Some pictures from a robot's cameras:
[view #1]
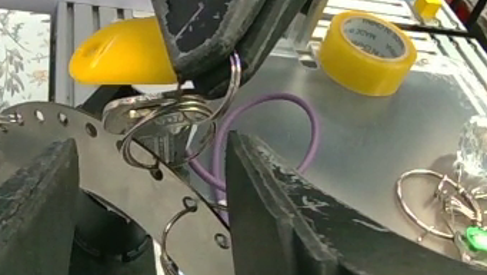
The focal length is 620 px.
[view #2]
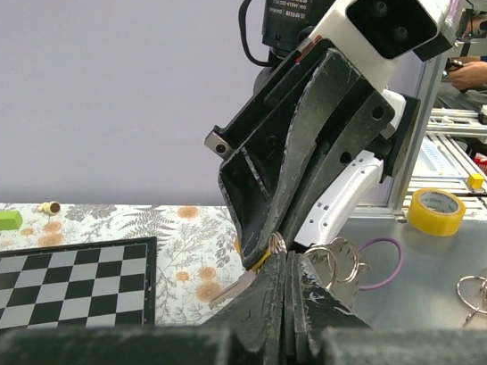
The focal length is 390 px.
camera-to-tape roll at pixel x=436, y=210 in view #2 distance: 79.0 cm
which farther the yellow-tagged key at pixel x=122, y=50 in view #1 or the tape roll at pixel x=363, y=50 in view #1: the tape roll
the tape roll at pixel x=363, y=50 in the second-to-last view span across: 10.2 cm
